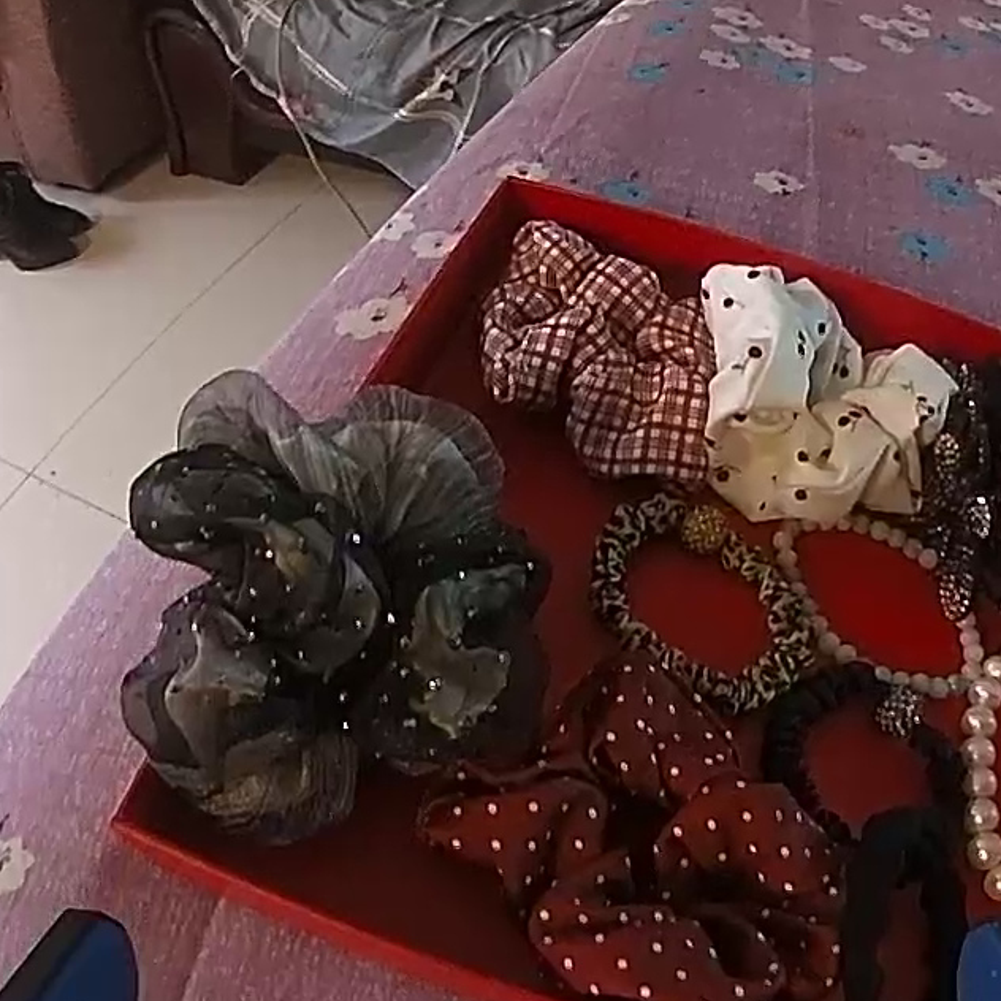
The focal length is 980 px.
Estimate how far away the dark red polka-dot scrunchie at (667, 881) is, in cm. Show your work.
Physical size ≈ 5.8 cm
Edge pixels: (549, 969), (755, 779)
Size in pixels = √((755 - 549)² + (969 - 779)²) = 280 px
Distance = focal length · physical size / size in pixels = 980 · 5.8 / 280 = 20.3 cm
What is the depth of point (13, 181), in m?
1.442
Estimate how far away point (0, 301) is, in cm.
147.8
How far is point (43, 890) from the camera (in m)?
0.212
